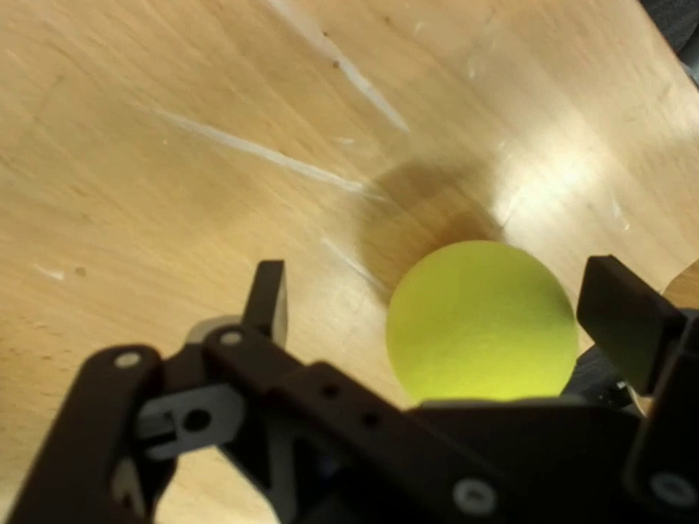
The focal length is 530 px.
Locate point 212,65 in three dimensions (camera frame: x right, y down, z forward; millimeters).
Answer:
(-40, -58, 158)

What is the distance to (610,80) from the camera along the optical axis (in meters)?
0.168

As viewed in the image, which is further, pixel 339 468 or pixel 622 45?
pixel 622 45

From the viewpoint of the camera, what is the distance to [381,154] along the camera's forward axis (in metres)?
0.171

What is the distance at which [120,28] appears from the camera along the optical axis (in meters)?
0.154

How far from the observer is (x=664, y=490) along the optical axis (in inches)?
2.64

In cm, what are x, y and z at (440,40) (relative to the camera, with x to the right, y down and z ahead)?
(2.7, -6.6, 15.9)

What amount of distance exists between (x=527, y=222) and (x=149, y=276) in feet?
0.428

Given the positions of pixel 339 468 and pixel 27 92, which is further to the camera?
pixel 27 92

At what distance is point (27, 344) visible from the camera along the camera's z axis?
0.188 m

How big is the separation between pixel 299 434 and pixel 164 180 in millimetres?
112

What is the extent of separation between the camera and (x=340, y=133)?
16.7 centimetres

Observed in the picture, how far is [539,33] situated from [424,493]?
0.143m

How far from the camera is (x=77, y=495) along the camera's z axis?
0.073 meters

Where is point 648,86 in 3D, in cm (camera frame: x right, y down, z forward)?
(9.5, -5.6, 17.0)

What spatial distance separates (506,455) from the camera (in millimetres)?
82

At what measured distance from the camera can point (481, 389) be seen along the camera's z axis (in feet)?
0.481

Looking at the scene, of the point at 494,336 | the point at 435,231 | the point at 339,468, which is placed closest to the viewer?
the point at 339,468

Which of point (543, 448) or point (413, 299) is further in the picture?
point (413, 299)

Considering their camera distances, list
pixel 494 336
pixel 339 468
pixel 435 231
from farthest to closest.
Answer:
pixel 435 231
pixel 494 336
pixel 339 468

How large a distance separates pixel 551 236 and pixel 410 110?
67 mm

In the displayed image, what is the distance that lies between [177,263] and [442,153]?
3.75 inches
